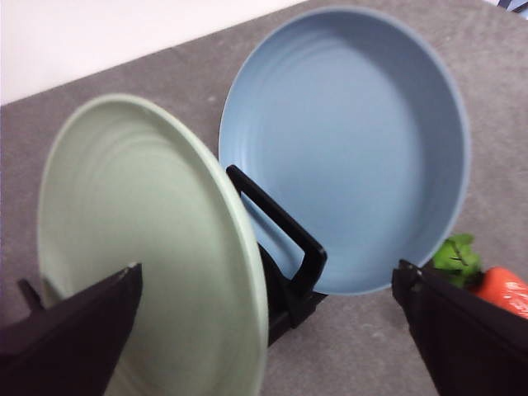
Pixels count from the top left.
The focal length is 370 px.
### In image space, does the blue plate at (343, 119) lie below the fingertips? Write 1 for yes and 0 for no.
0

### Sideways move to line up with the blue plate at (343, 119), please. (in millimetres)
54 millimetres right

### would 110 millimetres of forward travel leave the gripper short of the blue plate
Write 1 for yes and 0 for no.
1

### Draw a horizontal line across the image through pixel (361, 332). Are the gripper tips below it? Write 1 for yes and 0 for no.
0

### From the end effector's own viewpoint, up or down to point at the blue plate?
up

